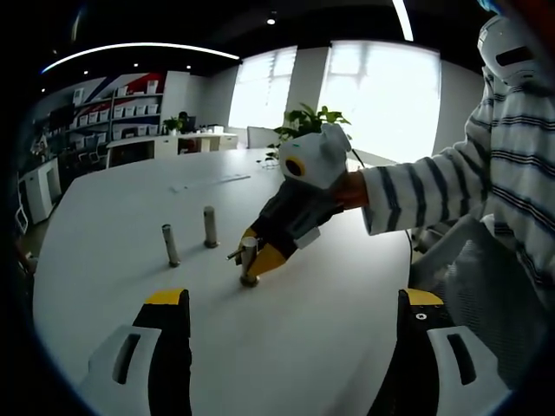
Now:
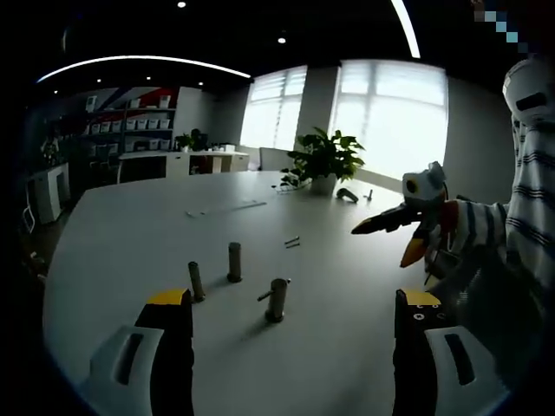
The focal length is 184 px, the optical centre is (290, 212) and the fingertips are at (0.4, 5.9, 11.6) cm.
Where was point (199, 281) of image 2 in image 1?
[173, 246]
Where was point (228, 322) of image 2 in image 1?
[202, 287]
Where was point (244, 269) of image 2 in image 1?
[220, 234]
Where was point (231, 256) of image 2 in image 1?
[206, 220]
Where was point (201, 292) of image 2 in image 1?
[176, 258]
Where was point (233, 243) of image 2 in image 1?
[208, 207]
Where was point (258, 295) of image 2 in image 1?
[229, 254]
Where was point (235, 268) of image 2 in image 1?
[210, 233]
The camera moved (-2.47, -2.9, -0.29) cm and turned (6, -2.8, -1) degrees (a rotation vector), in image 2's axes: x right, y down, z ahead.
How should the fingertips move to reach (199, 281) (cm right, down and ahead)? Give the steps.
Same point in image 1: (173, 246)
Lens distortion: too large to triangulate
Depth ~ 21.1 cm
Right of the camera ~ -12.1 cm
Down from the camera ~ 9.3 cm
Offset = (right, down, depth) - fingertips = (-12.1, 9.3, 21.1) - (0.4, 5.9, 11.6) = (-12.5, 3.4, 9.5) cm
Between the fingers? no
